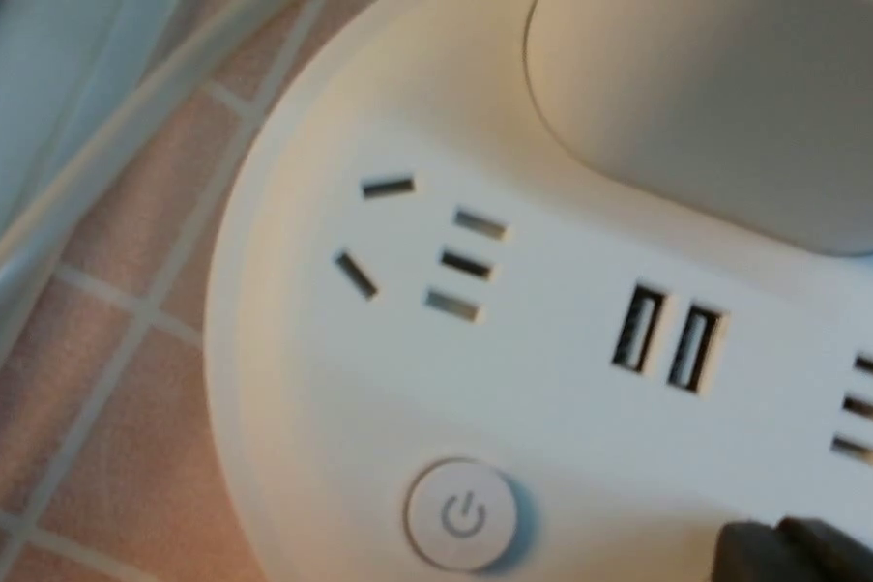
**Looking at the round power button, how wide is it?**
I'd estimate 1.5 centimetres.

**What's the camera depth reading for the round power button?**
It's roughly 11.5 centimetres from the lens.

